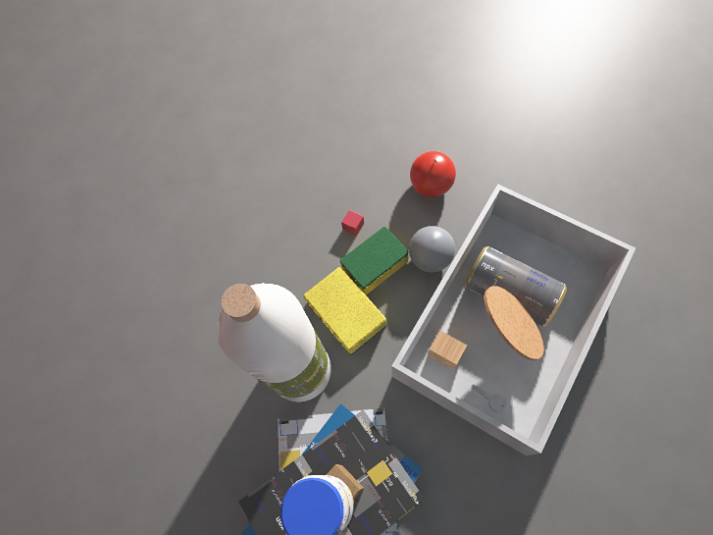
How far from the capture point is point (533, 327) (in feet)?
2.19

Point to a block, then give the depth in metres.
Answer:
(352,223), 0.785 metres

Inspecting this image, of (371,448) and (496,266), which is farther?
(496,266)

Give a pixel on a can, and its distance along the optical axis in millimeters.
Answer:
(518,284), 687 millimeters

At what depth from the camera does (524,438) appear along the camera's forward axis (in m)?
0.61

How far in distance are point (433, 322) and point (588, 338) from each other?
0.20 meters

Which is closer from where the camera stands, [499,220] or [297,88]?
[499,220]

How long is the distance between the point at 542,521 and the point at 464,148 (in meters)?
0.55

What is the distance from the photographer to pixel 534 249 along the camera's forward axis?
0.77 metres

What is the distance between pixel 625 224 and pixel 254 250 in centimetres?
56.4

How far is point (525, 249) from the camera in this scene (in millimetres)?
773

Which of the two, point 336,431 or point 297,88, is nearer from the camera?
point 336,431

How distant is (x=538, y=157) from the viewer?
2.737ft

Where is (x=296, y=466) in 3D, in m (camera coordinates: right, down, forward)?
(-0.074, 0.248, 0.648)

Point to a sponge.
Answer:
[375, 260]

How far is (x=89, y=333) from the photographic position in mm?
774

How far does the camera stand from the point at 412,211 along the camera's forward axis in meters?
0.81

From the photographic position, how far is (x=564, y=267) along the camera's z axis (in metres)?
0.76

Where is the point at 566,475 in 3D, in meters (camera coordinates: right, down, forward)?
(0.267, 0.265, 0.658)

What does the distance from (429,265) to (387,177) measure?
0.19 metres
